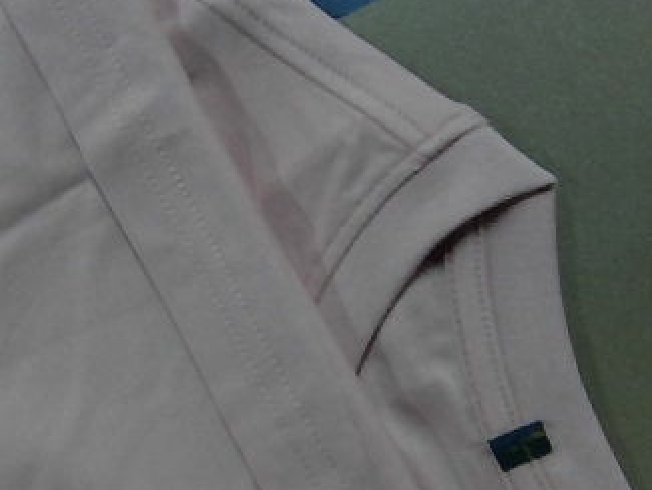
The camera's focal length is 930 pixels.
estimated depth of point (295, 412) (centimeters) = 21.4
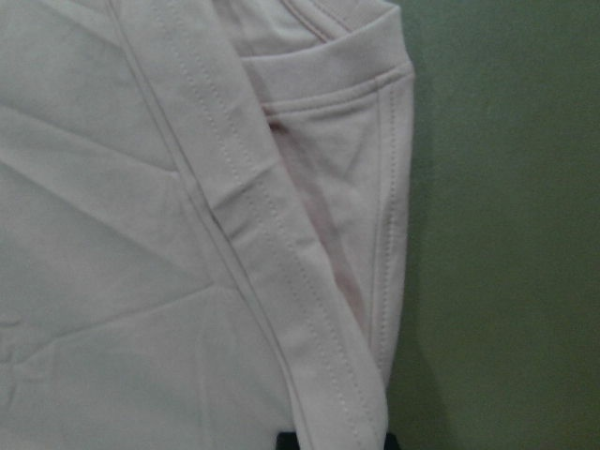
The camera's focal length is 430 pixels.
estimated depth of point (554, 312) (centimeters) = 14.7
